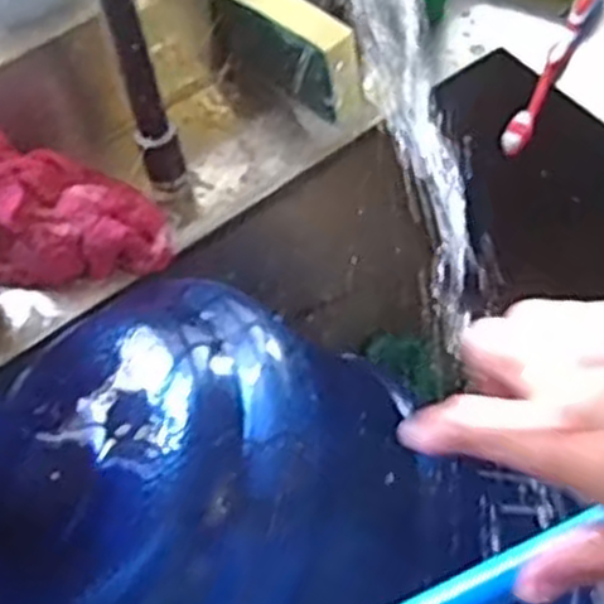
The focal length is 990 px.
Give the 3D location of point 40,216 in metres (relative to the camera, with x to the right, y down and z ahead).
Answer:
(-0.159, -0.053, 0.627)

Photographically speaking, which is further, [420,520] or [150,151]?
[150,151]

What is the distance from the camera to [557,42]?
0.714 metres

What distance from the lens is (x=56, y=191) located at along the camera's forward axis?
2.079 ft

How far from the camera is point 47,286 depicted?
64.8 cm

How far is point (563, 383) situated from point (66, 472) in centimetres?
29.0

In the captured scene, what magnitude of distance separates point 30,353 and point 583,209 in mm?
424

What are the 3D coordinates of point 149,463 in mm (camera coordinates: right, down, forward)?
(-77, 81, 521)

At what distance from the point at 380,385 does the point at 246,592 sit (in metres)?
0.148

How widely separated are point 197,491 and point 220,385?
0.179 ft

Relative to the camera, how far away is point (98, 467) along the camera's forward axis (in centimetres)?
51.7

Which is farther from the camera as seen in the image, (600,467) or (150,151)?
(150,151)

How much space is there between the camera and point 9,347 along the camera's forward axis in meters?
0.637

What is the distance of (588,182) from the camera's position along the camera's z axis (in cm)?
77.5

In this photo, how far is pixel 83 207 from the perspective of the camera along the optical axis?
62.5 cm

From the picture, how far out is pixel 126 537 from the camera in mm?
524

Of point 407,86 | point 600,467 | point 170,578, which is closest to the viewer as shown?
point 600,467

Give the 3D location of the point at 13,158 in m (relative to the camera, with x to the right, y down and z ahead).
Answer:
(-0.177, -0.089, 0.627)

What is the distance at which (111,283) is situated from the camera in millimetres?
647

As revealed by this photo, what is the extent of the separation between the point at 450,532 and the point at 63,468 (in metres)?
0.213

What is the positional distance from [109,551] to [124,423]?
2.54 inches

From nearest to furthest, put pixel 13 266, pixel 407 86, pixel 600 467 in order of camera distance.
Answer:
pixel 600 467
pixel 407 86
pixel 13 266

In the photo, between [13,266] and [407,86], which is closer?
[407,86]
